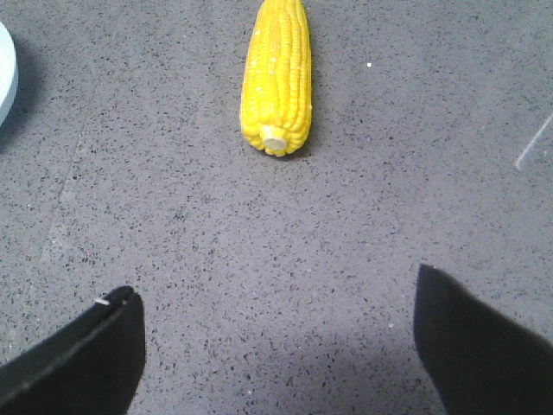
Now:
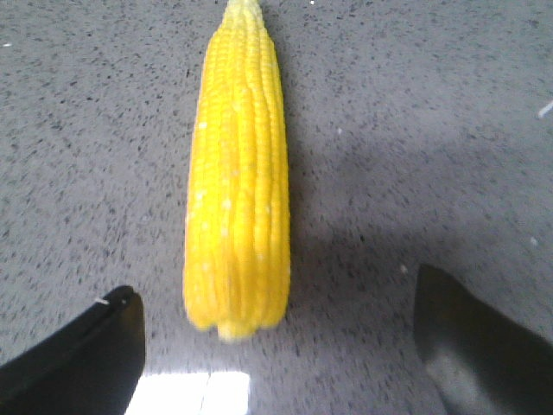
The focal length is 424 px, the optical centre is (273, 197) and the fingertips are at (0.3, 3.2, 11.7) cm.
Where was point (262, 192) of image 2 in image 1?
[295, 59]
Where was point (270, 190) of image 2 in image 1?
[300, 59]
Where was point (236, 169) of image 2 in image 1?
[279, 45]
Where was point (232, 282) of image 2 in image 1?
[275, 94]
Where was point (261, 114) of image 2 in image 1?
[295, 25]
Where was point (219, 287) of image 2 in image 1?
[266, 98]
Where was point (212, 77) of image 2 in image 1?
[265, 10]
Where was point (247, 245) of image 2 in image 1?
[285, 79]
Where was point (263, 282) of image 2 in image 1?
[295, 100]
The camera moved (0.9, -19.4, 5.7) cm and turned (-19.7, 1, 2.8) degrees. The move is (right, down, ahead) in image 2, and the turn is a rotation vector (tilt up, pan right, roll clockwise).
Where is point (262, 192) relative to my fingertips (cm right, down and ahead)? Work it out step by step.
Same point in image 1: (295, 59)
Lens distortion: small
Without the rotation = (295, 59) rotated by (19.7, -1, -2.8) degrees = (279, -132)
Parallax in y = -132 - 192 = -324 px
Pixels from centre = -132 - 197 = -329 px
Depth = (focal length * move down - pixels from centre * move ahead) / parallax = (424 * (-19.4) - (-329) * 5.7) / (-324) = (-8225.6 - (-1875.3)) / (-324) = -6350.3 / (-324) = 19.6 cm
Right of the camera = (x - centre x) * depth / focal length = (262 - 273) * 19.6 / 424 = -0.5 cm
Down from the camera = (y - centre y) * depth / focal length = (192 - 197) * 19.6 / 424 = -0.2 cm
From the fingertips = (right, down, depth) - fingertips = (-0.5, -0.2, 19.6) - (0.3, 3.2, 11.7) = (-0.8, -3.4, 7.9) cm
Is that point where the fingertips would close? no
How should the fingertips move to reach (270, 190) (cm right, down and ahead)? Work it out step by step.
Same point in image 1: (300, 59)
Lens distortion: small
Without the rotation = (300, 59) rotated by (19.7, -1, -2.8) degrees = (285, -132)
Parallax in y = -132 - 190 = -322 px
Pixels from centre = -132 - 197 = -329 px
Depth = (focal length * move down - pixels from centre * move ahead) / parallax = (424 * (-19.4) - (-329) * 5.7) / (-322) = (-8225.6 - (-1875.3)) / (-322) = -6350.3 / (-322) = 19.7 cm
Right of the camera = (x - centre x) * depth / focal length = (270 - 273) * 19.7 / 424 = -0.1 cm
Down from the camera = (y - centre y) * depth / focal length = (190 - 197) * 19.7 / 424 = -0.3 cm
From the fingertips = (right, down, depth) - fingertips = (-0.1, -0.3, 19.7) - (0.3, 3.2, 11.7) = (-0.4, -3.5, 8.0) cm
Is that point where the fingertips would close? no
